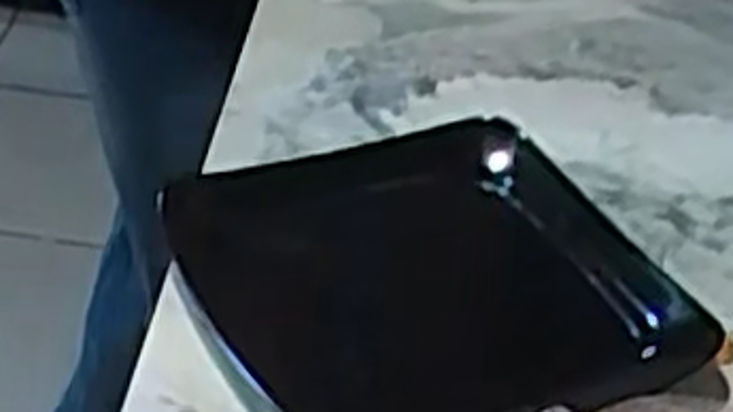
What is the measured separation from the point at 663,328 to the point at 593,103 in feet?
0.86

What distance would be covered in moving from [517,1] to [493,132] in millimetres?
236

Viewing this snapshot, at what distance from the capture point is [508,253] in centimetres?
74.4

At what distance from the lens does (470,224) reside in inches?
29.77

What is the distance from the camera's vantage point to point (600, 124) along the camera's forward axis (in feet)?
2.88

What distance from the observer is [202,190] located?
74.1 cm

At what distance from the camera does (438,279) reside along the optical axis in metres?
0.74

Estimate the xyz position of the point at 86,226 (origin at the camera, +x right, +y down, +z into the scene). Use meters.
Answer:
(-0.426, 0.030, 2.165)

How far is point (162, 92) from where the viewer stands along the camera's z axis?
139.7 cm

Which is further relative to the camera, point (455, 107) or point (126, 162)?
point (126, 162)

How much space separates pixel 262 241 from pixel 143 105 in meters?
0.70

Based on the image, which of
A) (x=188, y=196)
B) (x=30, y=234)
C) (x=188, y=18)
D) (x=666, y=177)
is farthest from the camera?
(x=30, y=234)

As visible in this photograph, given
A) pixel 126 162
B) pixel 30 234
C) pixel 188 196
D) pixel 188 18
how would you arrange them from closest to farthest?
pixel 188 196 → pixel 188 18 → pixel 126 162 → pixel 30 234

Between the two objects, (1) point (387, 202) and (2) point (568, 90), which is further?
(2) point (568, 90)

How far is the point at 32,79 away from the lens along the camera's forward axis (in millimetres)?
2414

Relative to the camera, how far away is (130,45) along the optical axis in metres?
1.35

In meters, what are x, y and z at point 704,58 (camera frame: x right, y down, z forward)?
(0.217, -0.095, 0.947)

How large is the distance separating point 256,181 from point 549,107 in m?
0.22

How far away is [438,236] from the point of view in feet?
2.46

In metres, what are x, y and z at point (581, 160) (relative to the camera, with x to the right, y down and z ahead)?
(0.124, -0.026, 0.845)

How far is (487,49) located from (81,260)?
1346mm

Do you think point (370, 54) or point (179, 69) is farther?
point (179, 69)

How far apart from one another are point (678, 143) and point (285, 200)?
256mm
